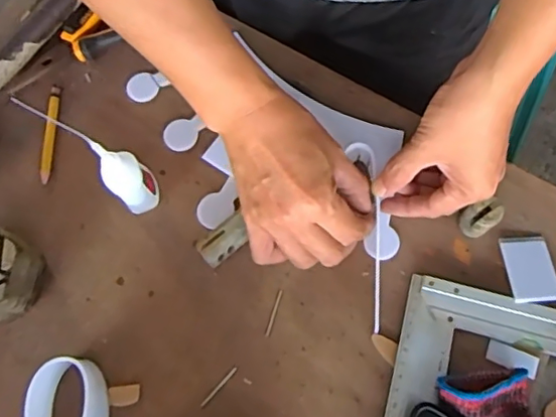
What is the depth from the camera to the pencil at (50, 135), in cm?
52.1
